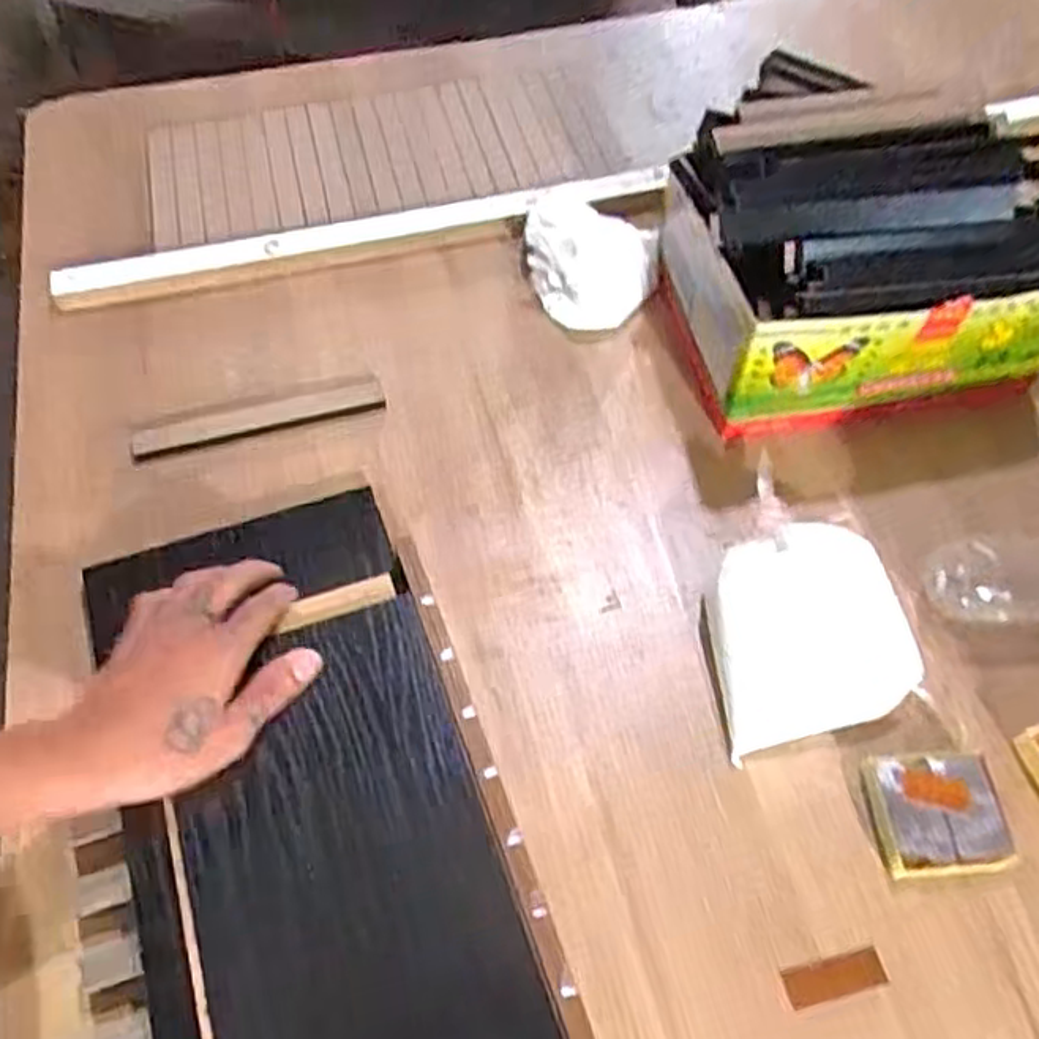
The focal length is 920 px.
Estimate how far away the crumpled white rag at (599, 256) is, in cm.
74.5
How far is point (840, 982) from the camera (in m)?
0.47
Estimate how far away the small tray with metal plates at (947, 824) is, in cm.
50.5
